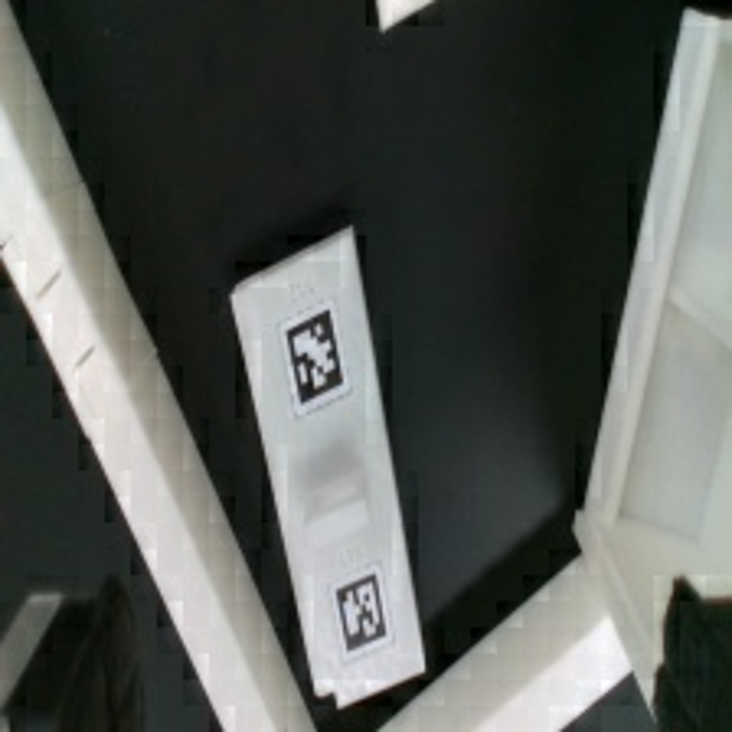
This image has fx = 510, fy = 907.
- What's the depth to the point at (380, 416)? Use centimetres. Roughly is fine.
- roughly 23 cm
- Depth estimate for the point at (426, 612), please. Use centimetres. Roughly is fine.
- roughly 26 cm
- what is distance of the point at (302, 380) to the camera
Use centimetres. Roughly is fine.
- roughly 22 cm
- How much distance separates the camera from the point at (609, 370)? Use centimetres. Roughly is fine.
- roughly 24 cm
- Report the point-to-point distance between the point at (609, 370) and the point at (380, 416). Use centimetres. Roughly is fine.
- roughly 11 cm
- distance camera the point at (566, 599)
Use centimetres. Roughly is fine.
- roughly 24 cm
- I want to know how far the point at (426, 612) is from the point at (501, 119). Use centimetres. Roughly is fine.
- roughly 14 cm
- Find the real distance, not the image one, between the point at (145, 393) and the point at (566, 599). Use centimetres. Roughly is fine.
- roughly 20 cm
